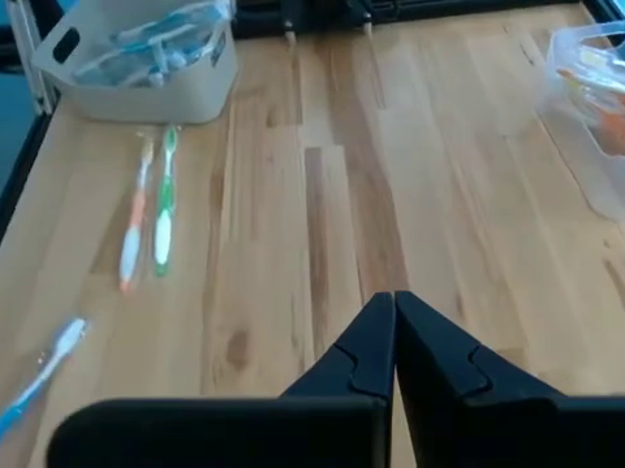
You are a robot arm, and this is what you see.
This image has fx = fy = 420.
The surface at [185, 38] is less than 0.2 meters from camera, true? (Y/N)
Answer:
N.
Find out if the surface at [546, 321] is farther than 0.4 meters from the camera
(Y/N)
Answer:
N.
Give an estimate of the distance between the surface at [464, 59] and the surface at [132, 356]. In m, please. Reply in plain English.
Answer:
The distance separating the surface at [464, 59] and the surface at [132, 356] is roughly 0.502 meters.
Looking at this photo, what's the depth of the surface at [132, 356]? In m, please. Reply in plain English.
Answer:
Along the camera's viewing axis, the surface at [132, 356] is 0.377 meters out.
